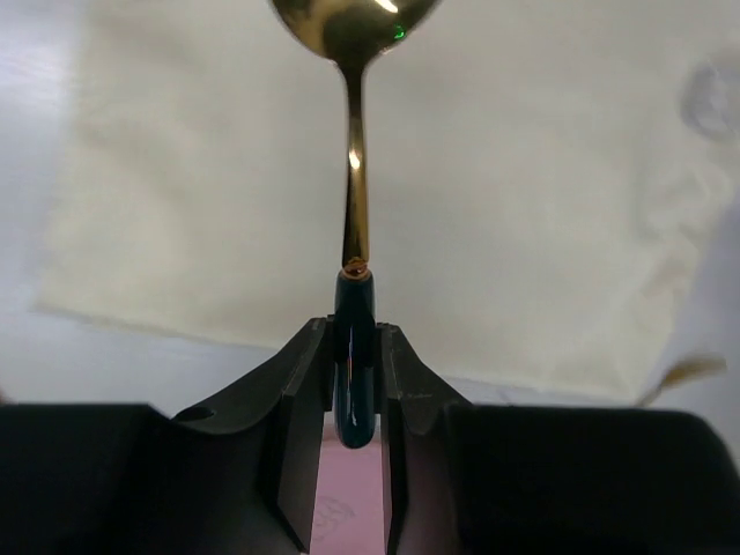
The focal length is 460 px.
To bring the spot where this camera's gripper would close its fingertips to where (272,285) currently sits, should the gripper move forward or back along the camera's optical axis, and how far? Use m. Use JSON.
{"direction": "forward", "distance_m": 0.137}

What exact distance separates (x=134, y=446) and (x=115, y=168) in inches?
9.83

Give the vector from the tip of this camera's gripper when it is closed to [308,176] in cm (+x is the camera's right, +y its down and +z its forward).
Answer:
(-3.1, -8.0, 12.2)

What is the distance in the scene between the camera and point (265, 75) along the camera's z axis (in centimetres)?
24.7

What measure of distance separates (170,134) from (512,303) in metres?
0.260

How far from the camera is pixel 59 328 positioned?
0.864 feet

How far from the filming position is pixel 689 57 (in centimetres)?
32.0

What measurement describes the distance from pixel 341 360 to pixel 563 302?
0.295 meters

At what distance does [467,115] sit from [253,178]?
0.458 feet

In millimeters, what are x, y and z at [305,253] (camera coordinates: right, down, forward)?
(-40, -18, 287)

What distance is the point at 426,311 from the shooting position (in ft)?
1.075

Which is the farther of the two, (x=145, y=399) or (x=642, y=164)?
(x=642, y=164)

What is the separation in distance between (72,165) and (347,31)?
0.673ft

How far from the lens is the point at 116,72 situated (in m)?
0.227

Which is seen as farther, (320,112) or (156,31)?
(320,112)

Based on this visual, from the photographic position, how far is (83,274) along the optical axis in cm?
25.3

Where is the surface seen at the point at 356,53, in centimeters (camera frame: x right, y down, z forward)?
(-0.3, -5.1, 10.0)

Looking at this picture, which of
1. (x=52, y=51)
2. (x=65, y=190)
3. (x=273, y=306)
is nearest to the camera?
(x=52, y=51)

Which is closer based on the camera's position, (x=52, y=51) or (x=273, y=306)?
(x=52, y=51)

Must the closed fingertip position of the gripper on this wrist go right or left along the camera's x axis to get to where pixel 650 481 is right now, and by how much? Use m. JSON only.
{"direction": "right", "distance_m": 0.026}

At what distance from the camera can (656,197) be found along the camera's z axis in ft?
1.165

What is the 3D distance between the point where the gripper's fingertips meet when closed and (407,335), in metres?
0.186

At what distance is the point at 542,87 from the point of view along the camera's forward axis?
296mm

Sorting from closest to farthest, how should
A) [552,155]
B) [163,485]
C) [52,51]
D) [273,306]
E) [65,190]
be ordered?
[163,485] < [52,51] < [65,190] < [273,306] < [552,155]

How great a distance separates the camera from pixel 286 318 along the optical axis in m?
0.297

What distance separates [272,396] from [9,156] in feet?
0.766

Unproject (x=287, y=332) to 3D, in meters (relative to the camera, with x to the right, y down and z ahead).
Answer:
(-0.055, 0.033, 0.301)
